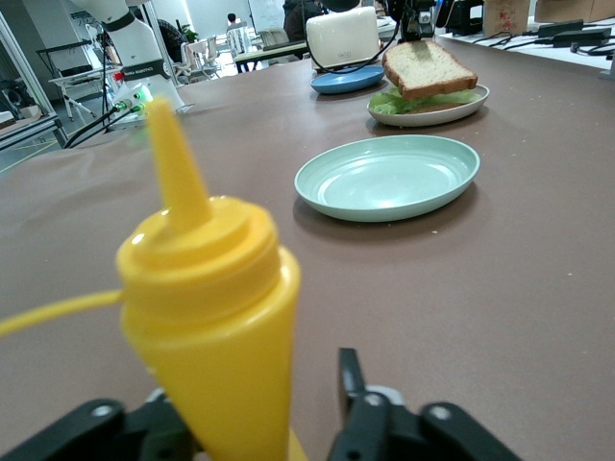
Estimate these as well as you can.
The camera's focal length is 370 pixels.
(1) What's the forward offset of the mint-green plate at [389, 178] from the fingertips along the tool axis? No need to be exact. Use a full sentence.
Solution: The along-axis distance from the fingertips to the mint-green plate works out to 27 centimetres.
(2) Next target the yellow squeeze bottle: what gripper-frame move gets the fingertips there? No need to be exact. Use a full sentence.
Solution: Reaching the yellow squeeze bottle means the fingers travel 1 centimetre left, 6 centimetres up and 9 centimetres back.
(3) Horizontal and vertical move so the jaws point at the mint-green plate? No need to be exact. Use a full sentence.
Solution: For a straight-on approach to the mint-green plate, shift the end effector 10 centimetres right and 9 centimetres up.
